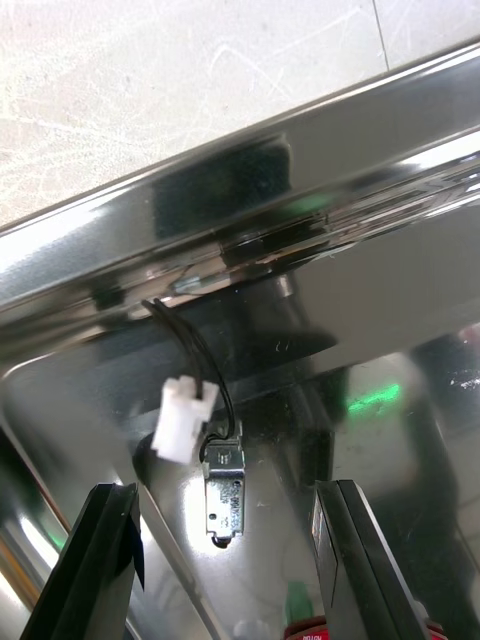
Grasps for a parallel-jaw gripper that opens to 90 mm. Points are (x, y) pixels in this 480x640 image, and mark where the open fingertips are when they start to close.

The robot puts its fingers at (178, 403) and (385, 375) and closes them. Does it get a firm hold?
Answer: No

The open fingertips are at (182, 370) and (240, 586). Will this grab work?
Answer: Yes

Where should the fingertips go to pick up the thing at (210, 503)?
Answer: [[165, 489], [283, 489]]

